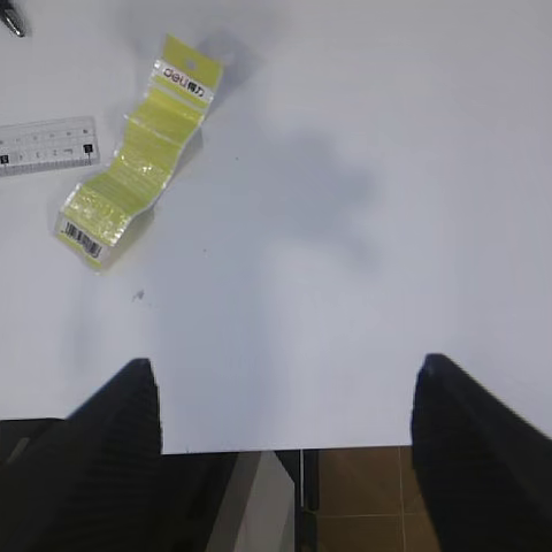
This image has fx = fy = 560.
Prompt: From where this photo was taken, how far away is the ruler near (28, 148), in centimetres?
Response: 35.0 cm

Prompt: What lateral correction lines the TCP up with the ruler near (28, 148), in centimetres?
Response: Left 15.2 cm

